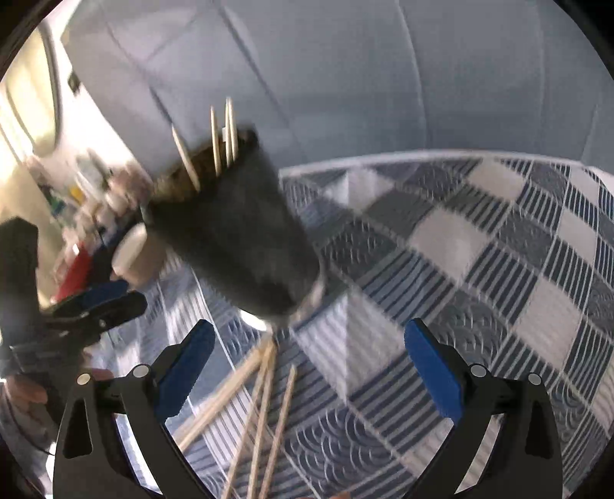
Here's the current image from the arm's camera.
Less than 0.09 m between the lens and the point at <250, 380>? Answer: no
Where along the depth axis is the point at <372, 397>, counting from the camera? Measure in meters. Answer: 0.16 m
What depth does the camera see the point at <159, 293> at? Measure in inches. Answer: 13 in
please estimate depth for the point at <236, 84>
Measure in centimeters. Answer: 26 cm
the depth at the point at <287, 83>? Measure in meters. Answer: 0.26 m
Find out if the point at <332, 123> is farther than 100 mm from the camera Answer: yes
